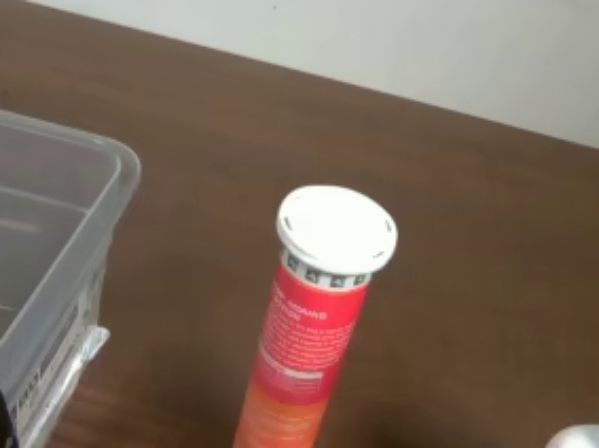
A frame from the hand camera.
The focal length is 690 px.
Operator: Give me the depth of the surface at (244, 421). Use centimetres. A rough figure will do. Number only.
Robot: 24
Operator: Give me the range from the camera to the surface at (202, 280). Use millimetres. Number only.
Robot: 366
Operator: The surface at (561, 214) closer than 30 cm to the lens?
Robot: No
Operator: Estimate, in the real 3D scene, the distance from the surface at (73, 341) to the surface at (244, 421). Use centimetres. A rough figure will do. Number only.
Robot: 7
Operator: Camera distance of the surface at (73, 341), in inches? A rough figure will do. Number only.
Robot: 10
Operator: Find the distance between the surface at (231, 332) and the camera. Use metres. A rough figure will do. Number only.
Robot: 0.34
